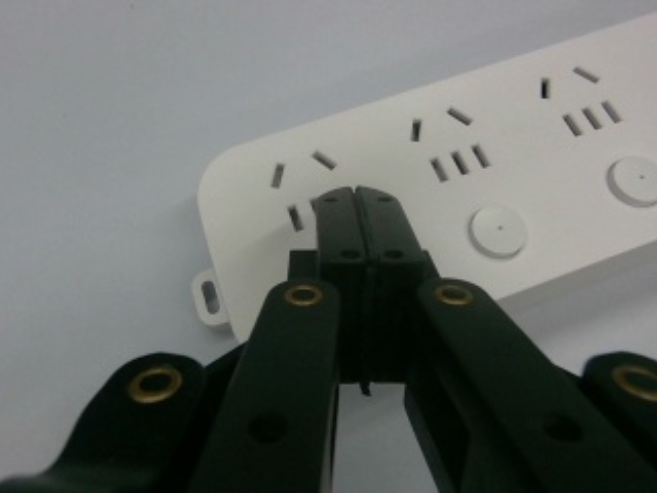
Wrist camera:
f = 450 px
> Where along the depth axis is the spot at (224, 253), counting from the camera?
0.119 metres
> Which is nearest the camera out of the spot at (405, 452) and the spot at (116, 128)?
the spot at (405, 452)
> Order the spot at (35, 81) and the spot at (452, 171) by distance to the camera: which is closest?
the spot at (452, 171)
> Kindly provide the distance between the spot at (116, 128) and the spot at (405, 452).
0.157 metres
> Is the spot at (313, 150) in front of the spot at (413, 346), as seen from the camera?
no
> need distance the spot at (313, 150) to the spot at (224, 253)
0.039 metres
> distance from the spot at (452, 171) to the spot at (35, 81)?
0.177 metres
